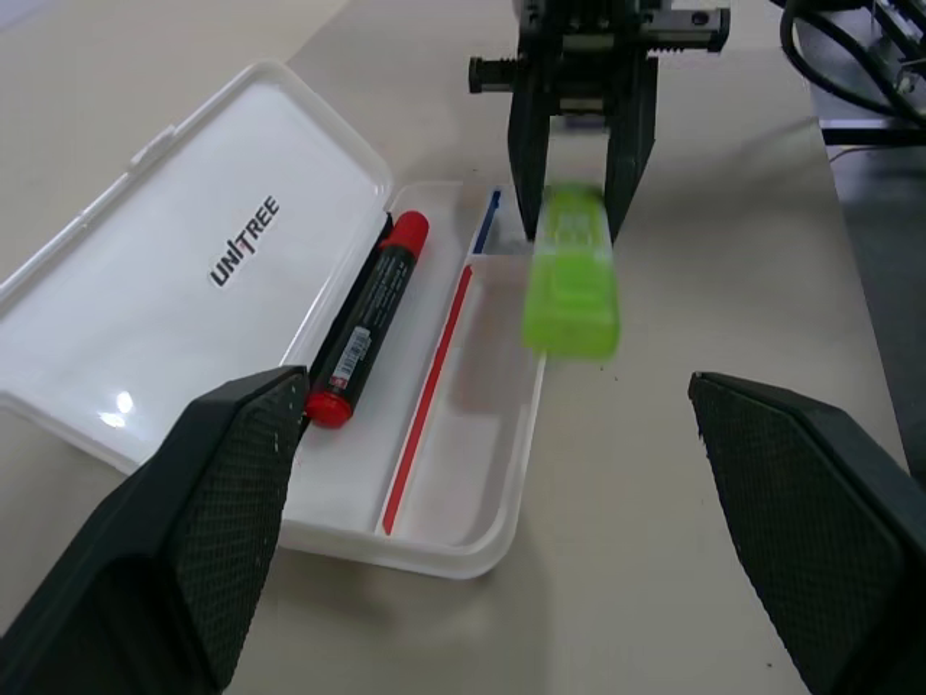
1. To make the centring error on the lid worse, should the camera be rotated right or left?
right
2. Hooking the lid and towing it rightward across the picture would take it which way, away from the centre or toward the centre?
toward the centre
